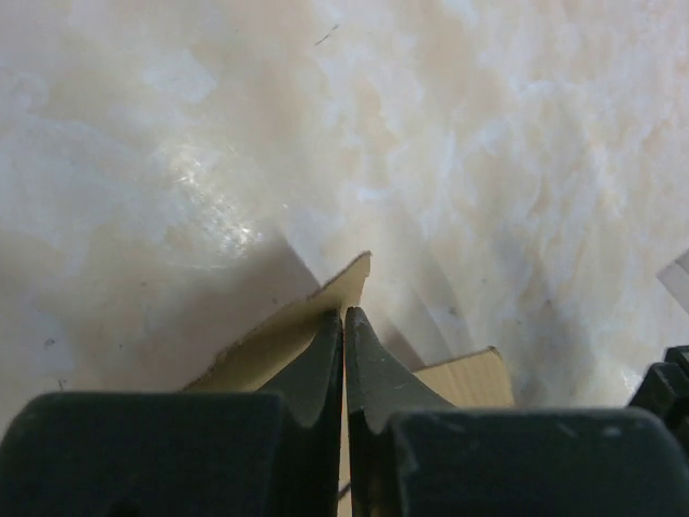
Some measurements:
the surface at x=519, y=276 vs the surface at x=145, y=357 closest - The surface at x=145, y=357.
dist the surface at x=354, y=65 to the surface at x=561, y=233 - 165 mm.
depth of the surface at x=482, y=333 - 232 mm.
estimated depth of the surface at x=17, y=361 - 117 mm.
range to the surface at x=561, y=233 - 266 mm.
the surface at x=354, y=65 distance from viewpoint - 169 mm.
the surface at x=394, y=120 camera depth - 183 mm.
